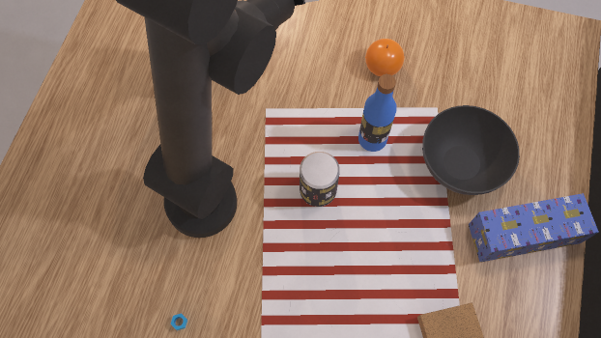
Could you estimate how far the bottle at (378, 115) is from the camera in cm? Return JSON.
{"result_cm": 108.4}
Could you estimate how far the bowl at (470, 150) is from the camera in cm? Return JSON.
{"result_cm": 121.8}
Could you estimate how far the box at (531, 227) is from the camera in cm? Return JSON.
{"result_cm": 108.1}
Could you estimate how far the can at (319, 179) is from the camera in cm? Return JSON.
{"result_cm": 108.1}
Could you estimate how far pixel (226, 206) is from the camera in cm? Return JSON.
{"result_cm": 114.5}
